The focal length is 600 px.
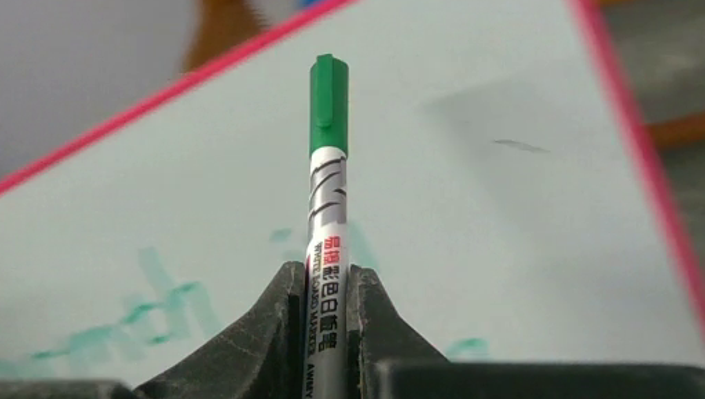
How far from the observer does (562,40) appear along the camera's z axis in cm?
22.9

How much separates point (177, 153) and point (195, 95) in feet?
0.091

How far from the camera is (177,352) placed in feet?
0.963

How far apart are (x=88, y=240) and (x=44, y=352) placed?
0.070 m

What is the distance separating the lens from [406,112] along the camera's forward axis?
24.7 centimetres

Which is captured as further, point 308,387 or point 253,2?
point 253,2

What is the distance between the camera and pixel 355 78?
0.247 metres

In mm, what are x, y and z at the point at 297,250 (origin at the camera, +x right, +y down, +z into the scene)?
(-25, 23, 269)

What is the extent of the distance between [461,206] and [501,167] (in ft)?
0.076

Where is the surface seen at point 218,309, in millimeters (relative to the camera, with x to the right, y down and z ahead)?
(-63, 52, 283)

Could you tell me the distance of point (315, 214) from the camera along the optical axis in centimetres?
15.1

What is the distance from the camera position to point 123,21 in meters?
0.667

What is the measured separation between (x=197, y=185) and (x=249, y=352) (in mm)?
188

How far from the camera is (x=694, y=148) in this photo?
419mm

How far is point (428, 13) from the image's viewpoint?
236mm

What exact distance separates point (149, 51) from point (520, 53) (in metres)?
0.568

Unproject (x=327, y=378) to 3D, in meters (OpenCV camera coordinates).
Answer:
(-0.005, 0.033, 0.111)

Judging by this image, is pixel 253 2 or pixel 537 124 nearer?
pixel 537 124

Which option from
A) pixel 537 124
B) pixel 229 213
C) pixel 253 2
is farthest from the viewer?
pixel 253 2

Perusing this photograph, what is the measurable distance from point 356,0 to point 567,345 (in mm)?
172

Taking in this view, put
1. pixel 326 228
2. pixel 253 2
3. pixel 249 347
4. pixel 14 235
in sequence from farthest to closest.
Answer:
pixel 253 2
pixel 14 235
pixel 326 228
pixel 249 347

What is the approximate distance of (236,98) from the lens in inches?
10.14

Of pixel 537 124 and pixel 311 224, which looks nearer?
pixel 311 224
